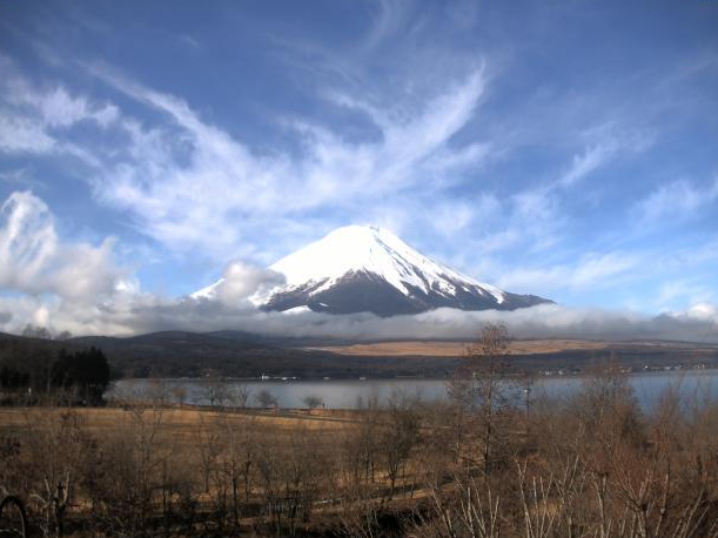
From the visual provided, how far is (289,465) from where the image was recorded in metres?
30.3

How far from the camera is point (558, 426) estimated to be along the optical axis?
26.3m

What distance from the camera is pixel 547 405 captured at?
95.9 feet

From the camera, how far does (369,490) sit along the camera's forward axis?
96.6 feet

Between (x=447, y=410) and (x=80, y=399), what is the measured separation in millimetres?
51711

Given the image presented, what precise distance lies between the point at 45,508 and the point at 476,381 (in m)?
18.8

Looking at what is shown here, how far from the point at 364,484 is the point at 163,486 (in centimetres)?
1168

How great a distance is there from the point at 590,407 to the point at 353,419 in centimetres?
2969

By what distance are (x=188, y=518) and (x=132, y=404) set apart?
27.2 feet

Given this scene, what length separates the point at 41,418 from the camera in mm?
24632

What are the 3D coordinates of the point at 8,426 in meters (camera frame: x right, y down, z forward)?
(-17.20, 7.78, 28.02)

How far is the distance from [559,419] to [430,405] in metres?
21.0

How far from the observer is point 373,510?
83.6ft

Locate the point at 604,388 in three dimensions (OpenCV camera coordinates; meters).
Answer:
(14.66, 7.13, 34.02)

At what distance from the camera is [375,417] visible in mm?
44711

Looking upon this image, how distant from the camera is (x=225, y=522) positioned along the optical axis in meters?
28.9

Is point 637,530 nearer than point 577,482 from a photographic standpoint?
Yes

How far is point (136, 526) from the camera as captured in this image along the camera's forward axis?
24229 mm

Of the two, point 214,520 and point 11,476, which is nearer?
point 11,476

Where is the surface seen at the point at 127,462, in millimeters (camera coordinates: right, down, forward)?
(-10216, 8546, 25157)

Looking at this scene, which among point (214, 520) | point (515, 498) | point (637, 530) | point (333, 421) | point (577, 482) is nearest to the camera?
point (637, 530)

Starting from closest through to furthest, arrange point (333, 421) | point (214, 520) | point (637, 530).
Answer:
point (637, 530), point (214, 520), point (333, 421)

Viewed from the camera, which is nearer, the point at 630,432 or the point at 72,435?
the point at 630,432
